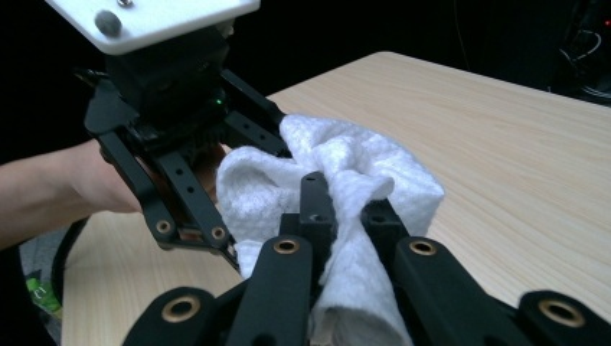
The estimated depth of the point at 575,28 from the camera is 1217mm.
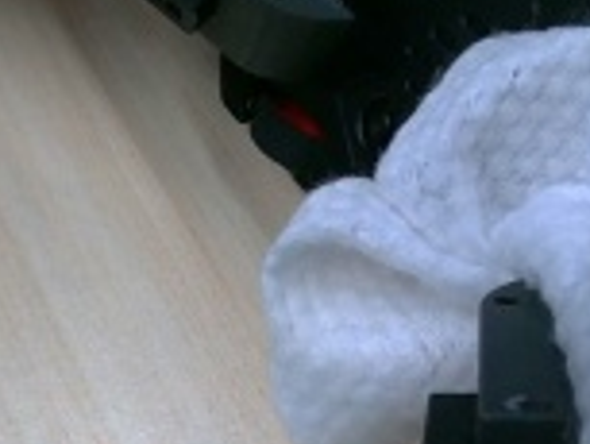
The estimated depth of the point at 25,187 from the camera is 193mm.
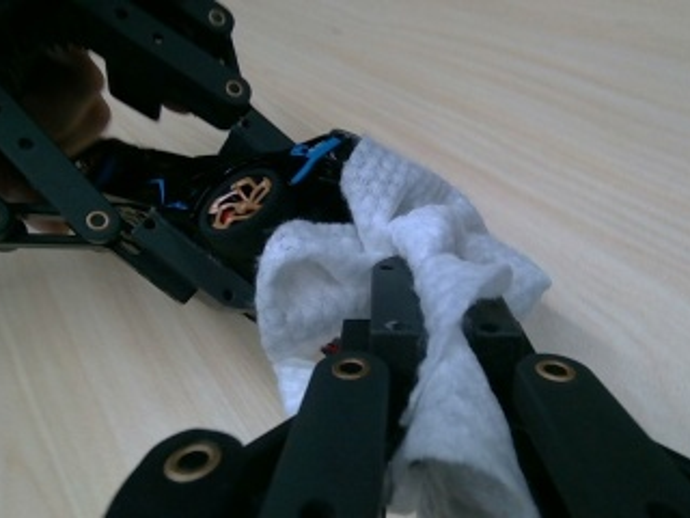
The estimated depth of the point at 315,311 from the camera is 103mm.
